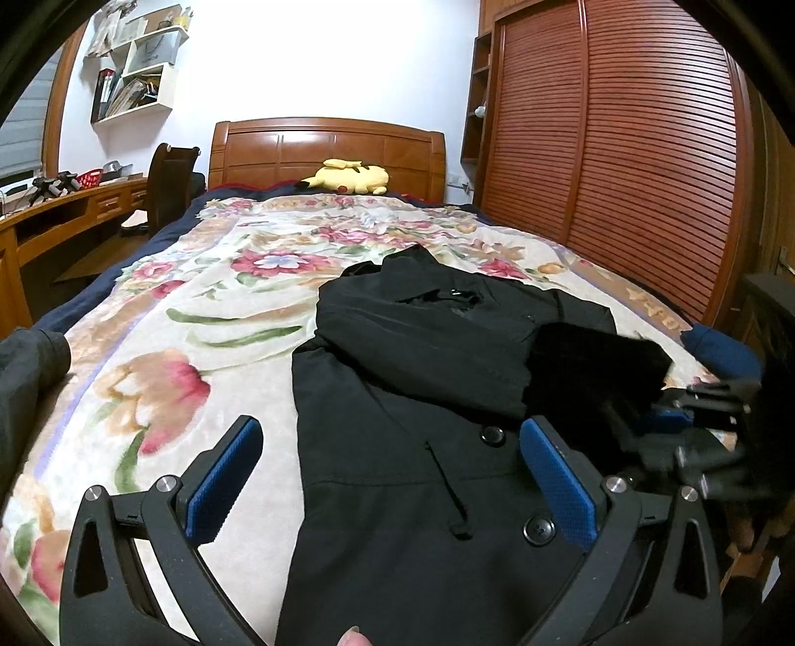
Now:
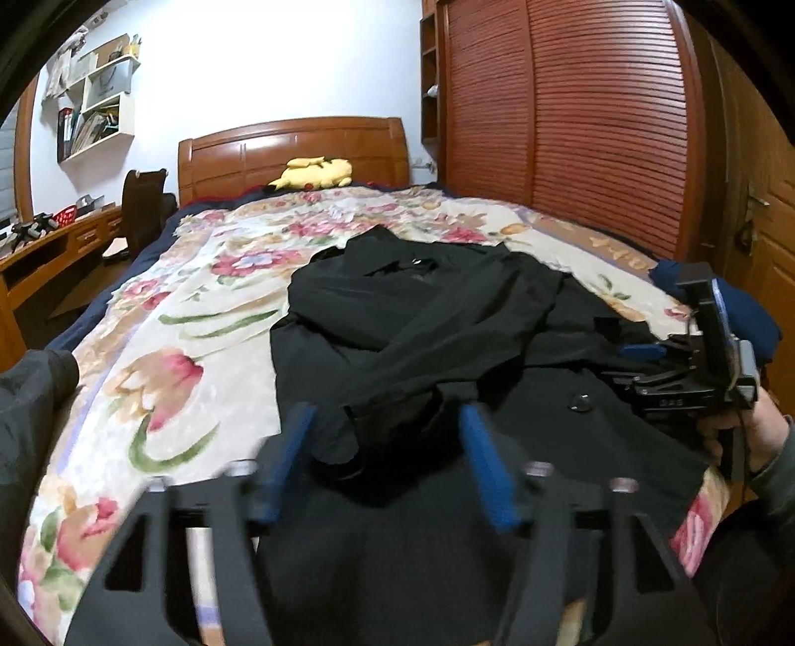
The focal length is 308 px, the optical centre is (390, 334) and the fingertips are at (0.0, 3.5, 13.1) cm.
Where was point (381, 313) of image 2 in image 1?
[421, 351]
